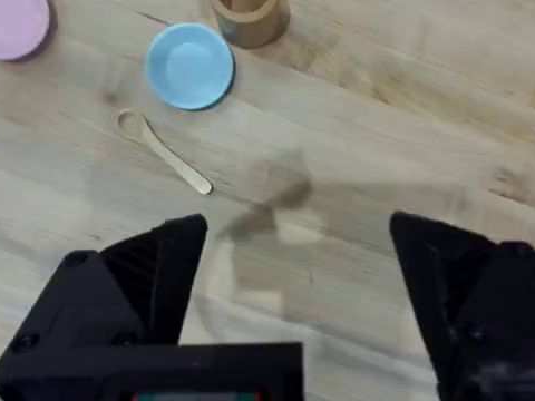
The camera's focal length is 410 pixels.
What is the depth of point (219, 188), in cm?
38.4
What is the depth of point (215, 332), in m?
0.38
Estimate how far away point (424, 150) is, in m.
0.39
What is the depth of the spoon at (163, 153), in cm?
38.6
